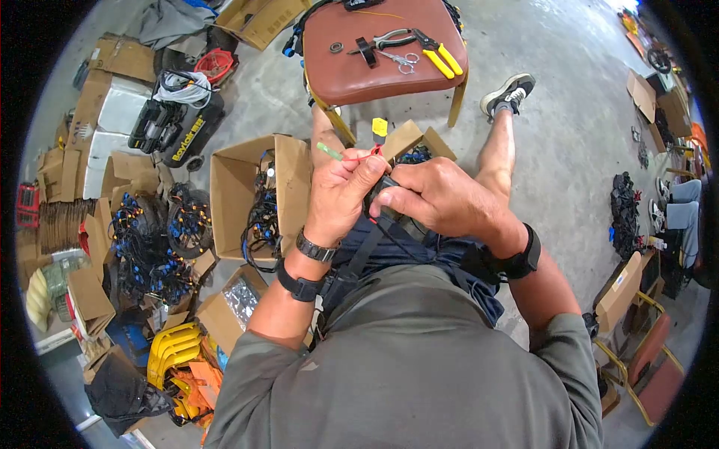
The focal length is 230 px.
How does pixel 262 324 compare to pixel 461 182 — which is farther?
pixel 262 324

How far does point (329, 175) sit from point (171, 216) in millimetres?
1351

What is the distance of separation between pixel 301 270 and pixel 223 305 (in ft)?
3.830

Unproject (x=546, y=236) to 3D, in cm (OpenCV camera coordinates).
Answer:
(79.0, 3.7, 77.7)

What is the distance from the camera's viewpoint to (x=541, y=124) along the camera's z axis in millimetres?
711

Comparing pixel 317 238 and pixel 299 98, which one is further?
pixel 299 98

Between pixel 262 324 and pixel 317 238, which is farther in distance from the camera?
pixel 262 324

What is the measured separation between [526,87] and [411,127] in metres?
0.497

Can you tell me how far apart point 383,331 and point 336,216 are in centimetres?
14.4

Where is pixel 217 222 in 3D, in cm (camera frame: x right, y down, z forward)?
(-57.1, -2.1, 75.5)

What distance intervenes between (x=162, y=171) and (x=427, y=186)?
5.605 ft

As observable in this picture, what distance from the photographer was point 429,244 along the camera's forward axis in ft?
1.790

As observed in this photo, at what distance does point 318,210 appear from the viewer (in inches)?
9.67

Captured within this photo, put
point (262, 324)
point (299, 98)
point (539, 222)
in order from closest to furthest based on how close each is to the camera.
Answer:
point (262, 324), point (539, 222), point (299, 98)

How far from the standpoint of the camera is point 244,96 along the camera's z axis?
0.966 meters

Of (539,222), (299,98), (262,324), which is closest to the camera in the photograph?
(262,324)

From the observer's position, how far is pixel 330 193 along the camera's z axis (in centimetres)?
23.9

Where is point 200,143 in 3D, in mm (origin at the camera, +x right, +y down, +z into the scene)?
(-988, -507, 1049)

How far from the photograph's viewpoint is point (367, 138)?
0.895 meters

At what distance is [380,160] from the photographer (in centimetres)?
22.2

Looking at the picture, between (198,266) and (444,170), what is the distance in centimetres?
132.7

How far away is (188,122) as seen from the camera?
2.626 feet

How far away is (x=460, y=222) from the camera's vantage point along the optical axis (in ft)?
0.713
